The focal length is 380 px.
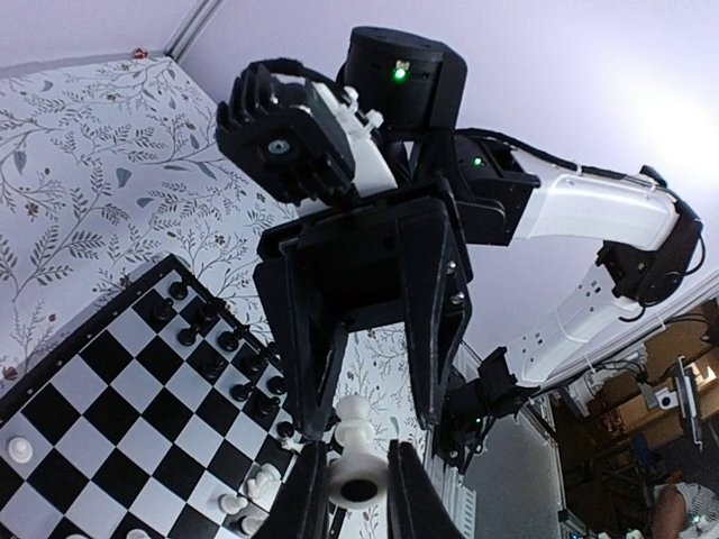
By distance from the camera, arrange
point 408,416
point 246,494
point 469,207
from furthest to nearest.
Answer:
point 408,416, point 246,494, point 469,207

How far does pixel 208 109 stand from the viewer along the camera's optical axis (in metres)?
0.552

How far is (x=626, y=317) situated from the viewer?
0.365 metres

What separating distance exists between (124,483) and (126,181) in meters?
0.300

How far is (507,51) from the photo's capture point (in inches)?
19.65

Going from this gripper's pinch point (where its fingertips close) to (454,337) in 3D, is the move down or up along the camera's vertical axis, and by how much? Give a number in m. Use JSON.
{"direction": "up", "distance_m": 0.019}

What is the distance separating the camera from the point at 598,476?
7.026 feet

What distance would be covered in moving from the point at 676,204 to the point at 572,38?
353 mm

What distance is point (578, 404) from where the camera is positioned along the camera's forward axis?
118.7 cm

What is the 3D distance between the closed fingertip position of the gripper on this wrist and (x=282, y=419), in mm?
258

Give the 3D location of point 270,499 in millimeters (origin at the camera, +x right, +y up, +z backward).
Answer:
(-70, -191, -266)

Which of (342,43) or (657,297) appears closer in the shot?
(657,297)

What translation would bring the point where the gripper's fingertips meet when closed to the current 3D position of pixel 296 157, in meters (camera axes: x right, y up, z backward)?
(-0.022, 0.090, -0.041)

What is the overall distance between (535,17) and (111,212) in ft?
2.051

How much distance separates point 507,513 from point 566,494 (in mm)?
2351

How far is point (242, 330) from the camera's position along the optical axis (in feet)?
1.044

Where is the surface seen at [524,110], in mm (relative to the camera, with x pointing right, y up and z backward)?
(266, 243, -535)

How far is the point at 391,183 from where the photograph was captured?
19.0 centimetres

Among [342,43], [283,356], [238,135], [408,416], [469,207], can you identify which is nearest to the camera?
[238,135]

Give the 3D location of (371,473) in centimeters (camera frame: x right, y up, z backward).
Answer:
(0.4, -4.9, -8.1)

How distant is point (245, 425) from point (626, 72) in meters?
0.704

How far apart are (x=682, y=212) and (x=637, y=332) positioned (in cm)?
51.4

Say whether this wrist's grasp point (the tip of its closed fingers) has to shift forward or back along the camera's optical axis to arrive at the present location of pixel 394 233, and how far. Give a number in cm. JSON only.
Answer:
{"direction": "forward", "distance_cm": 6.9}

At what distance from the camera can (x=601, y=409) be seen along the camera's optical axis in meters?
3.116

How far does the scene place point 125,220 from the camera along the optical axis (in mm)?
331

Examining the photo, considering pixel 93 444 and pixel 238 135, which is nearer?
pixel 238 135

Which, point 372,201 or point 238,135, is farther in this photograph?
point 372,201
